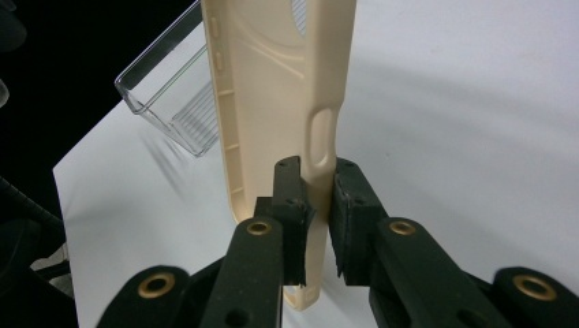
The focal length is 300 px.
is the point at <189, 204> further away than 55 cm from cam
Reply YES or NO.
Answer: NO
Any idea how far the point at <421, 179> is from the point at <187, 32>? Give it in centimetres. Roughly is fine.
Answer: About 27 cm apart.
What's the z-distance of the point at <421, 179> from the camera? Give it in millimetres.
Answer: 176 mm or so.
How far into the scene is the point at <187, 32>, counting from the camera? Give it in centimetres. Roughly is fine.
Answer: Estimated at 31 cm.
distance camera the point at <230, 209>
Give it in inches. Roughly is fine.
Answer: It's about 9 in away.
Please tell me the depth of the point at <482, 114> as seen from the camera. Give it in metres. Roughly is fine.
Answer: The depth is 0.18 m.
